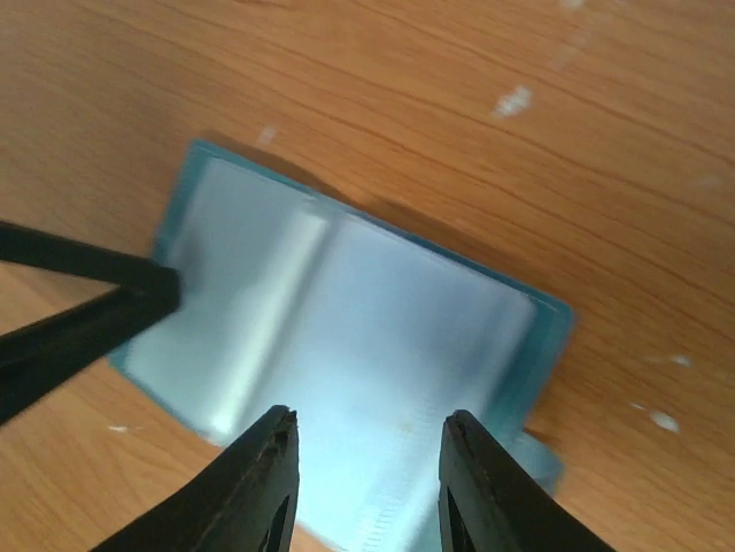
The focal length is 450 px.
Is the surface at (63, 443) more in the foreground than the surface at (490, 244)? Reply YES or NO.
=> NO.
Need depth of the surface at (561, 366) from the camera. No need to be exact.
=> Roughly 14 cm.
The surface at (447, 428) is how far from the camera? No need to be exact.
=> Roughly 9 cm.
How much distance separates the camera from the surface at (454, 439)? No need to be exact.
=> Roughly 8 cm.
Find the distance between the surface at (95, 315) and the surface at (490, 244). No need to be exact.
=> Roughly 13 cm.
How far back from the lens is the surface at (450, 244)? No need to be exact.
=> Roughly 15 cm.
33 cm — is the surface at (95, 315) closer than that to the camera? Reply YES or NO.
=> YES.
